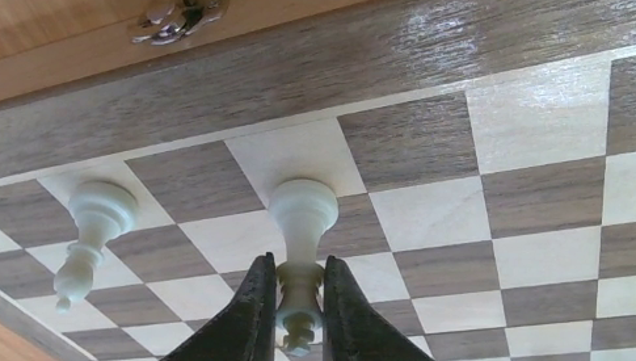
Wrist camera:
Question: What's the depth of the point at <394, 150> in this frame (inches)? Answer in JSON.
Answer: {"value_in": 5.8}

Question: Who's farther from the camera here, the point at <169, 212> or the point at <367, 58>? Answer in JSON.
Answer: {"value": "point at <169, 212>"}

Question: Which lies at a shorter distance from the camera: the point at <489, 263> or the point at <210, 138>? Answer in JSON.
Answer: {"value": "point at <210, 138>"}

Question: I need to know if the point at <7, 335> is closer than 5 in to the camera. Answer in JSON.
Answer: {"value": false}

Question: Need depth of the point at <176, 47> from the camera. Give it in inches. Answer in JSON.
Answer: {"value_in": 5.2}

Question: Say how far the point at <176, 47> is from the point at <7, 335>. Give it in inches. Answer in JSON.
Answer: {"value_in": 10.2}

